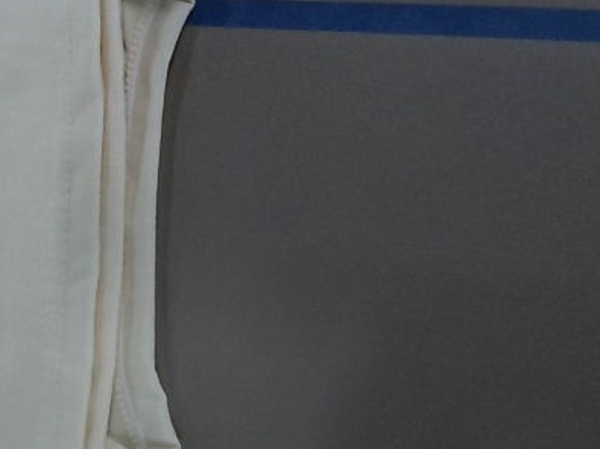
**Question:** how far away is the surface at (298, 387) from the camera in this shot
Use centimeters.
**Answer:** 23 cm

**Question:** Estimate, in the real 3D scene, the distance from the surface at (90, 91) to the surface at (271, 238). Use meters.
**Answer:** 0.08 m

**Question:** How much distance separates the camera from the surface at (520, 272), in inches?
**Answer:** 9 in

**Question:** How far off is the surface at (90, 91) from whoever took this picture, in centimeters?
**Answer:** 24 cm

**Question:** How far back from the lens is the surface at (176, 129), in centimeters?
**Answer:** 24 cm

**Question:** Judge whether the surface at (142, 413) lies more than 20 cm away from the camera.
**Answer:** yes

